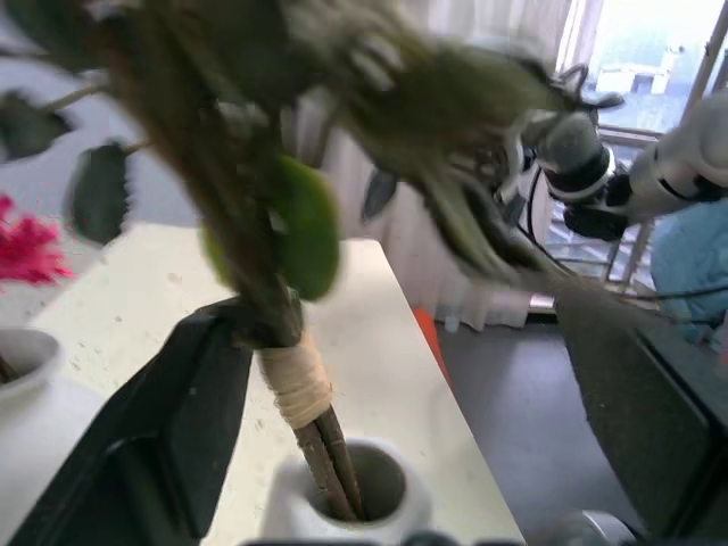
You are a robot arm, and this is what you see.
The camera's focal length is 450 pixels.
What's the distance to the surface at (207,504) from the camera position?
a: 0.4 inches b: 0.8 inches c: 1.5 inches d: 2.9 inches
d
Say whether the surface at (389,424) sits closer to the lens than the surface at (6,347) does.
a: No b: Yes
a
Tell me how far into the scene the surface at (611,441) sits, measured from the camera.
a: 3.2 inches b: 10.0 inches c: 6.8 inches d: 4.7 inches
a
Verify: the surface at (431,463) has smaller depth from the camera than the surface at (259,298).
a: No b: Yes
a
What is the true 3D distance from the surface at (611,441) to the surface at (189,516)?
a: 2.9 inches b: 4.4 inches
a
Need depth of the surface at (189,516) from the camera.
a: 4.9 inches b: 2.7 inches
b
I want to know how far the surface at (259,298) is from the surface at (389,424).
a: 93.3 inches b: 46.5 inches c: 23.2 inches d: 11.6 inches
d
